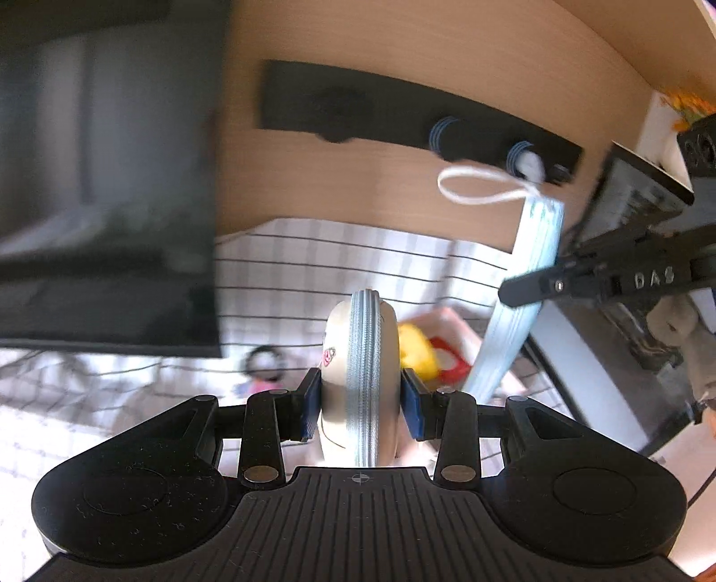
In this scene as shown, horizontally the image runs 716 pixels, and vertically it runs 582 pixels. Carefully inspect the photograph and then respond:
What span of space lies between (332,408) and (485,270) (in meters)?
0.489

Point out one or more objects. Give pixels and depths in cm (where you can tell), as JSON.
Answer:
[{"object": "black hair tie", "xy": [264, 358]}, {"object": "dark screen", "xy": [108, 179], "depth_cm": 21.4}, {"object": "mask", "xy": [509, 334]}, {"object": "black hook rack", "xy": [425, 121], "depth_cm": 36.4}, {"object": "round beige zip pouch", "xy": [363, 354], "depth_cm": 12.2}]

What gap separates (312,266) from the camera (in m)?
0.479

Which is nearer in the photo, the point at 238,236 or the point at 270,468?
the point at 270,468

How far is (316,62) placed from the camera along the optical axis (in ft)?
0.976

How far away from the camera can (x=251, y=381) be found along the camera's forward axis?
1.374 ft

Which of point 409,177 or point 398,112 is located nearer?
point 398,112

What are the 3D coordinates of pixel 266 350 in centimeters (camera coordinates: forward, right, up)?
(44.4, -12.6, -7.7)

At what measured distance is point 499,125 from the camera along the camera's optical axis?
1.250 ft

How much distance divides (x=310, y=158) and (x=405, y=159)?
0.123 m

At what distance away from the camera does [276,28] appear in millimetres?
260

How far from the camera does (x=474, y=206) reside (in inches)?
18.91

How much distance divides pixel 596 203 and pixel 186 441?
1.908ft

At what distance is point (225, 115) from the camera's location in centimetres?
31.5

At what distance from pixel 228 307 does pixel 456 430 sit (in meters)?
0.419

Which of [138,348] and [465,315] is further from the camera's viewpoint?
[465,315]

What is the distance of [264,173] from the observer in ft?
1.247

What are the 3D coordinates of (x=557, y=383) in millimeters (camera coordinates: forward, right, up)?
(499, 353, -159)
